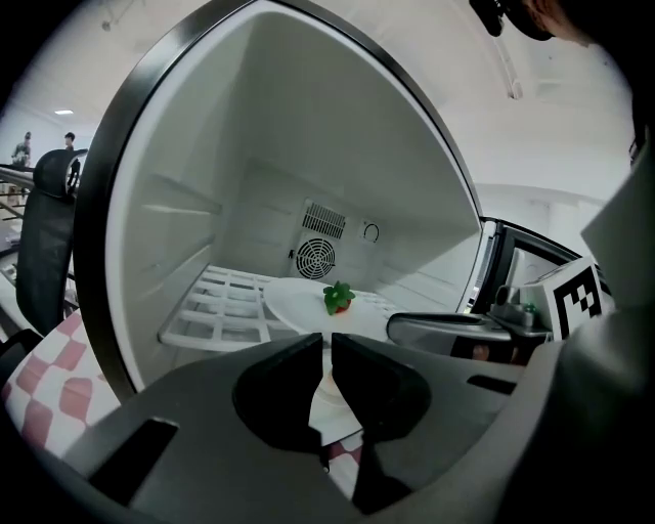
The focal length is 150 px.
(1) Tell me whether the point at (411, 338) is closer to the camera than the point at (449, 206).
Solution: yes
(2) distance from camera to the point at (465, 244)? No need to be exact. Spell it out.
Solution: two hundred eighteen millimetres
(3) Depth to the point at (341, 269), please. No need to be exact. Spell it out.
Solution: three hundred thirty-one millimetres
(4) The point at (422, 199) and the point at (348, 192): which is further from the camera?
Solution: the point at (348, 192)
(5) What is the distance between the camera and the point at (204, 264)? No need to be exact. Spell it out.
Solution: one hundred fifty-eight millimetres
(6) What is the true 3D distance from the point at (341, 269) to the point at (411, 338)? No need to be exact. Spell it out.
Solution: two hundred twenty-five millimetres
